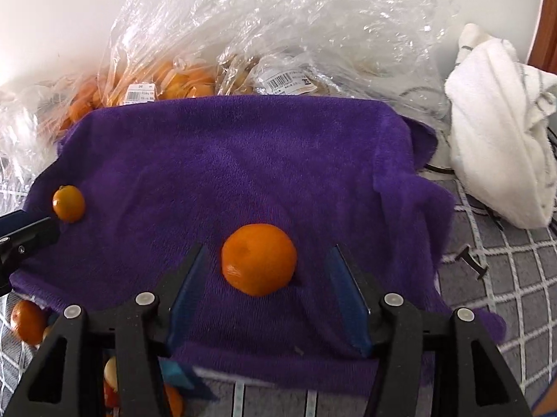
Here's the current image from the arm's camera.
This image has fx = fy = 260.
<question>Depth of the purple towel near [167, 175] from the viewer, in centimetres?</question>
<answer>21.7 cm</answer>
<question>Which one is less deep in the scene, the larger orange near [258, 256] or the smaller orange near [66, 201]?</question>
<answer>the larger orange</answer>
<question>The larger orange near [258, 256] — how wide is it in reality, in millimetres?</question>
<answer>41 mm</answer>
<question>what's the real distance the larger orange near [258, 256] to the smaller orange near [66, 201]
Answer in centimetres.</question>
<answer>18.1 cm</answer>
